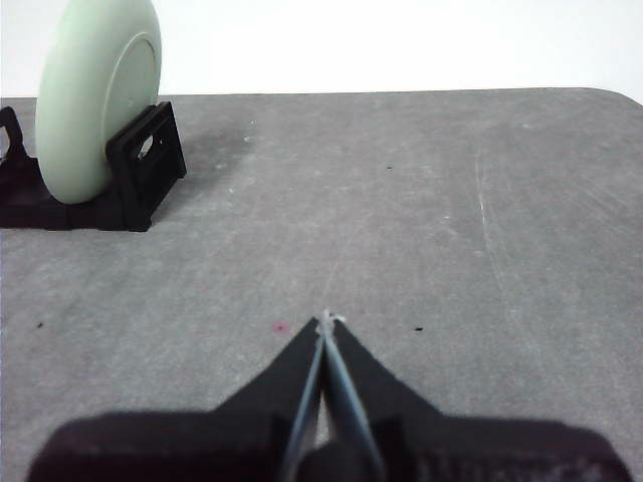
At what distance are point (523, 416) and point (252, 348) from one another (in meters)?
0.156

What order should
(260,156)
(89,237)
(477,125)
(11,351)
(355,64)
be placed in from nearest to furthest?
(11,351) < (89,237) < (260,156) < (477,125) < (355,64)

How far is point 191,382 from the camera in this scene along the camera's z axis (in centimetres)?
25.8

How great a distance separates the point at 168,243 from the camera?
1.233ft

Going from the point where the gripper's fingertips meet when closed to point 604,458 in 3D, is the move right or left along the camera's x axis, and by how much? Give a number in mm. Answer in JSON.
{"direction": "right", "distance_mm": 32}

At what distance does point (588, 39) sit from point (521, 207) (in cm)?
40.4

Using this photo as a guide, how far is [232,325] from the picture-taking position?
0.295 m

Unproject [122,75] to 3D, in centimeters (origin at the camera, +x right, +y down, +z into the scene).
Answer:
(-15.9, -12.6, 34.9)

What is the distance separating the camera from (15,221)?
0.395m

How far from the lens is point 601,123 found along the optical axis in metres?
0.576

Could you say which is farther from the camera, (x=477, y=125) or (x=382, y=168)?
(x=477, y=125)

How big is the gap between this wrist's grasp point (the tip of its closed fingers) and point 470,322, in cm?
18.4

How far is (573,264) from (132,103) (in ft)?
1.242

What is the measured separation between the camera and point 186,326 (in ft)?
0.966

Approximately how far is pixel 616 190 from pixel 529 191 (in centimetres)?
7.9

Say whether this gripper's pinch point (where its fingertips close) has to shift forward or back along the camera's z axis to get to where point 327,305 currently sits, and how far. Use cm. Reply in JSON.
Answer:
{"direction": "forward", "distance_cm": 17.5}

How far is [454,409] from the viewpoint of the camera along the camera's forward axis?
0.789 ft

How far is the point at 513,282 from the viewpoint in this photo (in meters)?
0.324

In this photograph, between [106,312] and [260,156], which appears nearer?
[106,312]

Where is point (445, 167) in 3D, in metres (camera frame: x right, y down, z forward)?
(0.124, -0.077, 0.483)

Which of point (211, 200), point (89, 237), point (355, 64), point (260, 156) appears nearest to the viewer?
point (89, 237)

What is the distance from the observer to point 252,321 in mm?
297

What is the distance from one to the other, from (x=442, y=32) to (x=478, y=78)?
0.302ft

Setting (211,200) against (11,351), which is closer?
(11,351)

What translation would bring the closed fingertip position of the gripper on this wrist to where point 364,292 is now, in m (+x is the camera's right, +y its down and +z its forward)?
(0.025, 0.012, 0.186)

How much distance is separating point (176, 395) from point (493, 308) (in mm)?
205

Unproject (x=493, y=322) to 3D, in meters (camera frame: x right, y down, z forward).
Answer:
(0.106, 0.054, 0.292)
